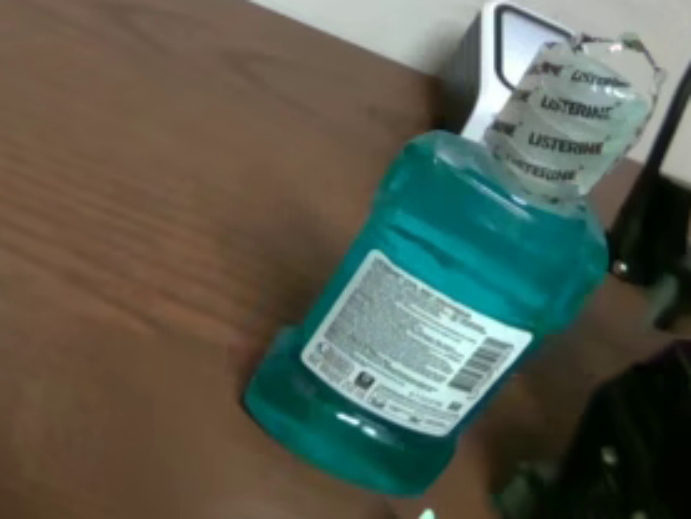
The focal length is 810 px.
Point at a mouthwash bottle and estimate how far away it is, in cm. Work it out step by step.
Location: (472, 268)
Endpoints: (379, 186), (571, 321)
Span in the image = sqrt((571 - 379)^2 + (321 - 186)^2) = 235 px
True span: about 7.3 cm
Depth = focal length * true span / span in the image = 810 * 7.3 / 235 = 25.2 cm
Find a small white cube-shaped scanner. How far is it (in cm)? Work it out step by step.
Location: (510, 31)
Endpoints: (442, 115), (535, 14)
Span in the image = sqrt((535 - 442)^2 + (115 - 14)^2) = 137 px
True span: about 9.4 cm
Depth = focal length * true span / span in the image = 810 * 9.4 / 137 = 55.6 cm
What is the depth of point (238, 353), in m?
0.33
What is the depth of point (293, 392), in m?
0.29
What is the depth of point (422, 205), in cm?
24.4
